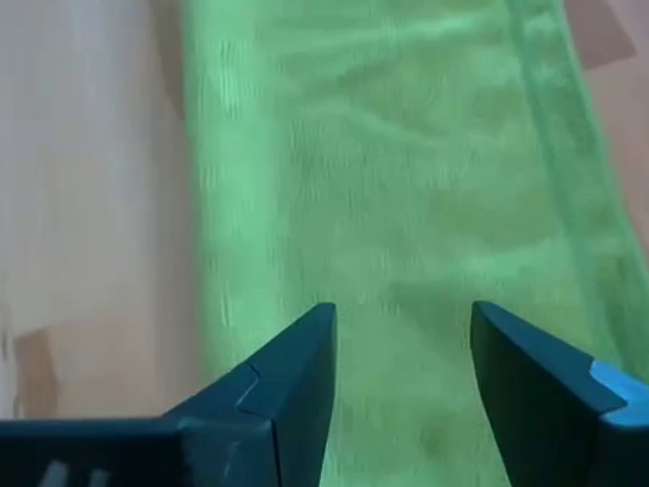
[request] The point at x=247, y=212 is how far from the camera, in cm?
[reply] 18.2 cm.
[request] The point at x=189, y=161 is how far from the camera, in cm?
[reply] 19.1 cm.
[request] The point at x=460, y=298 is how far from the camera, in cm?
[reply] 16.3 cm.
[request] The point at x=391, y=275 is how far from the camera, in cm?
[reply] 16.8 cm.
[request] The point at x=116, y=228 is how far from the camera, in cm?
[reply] 18.7 cm.
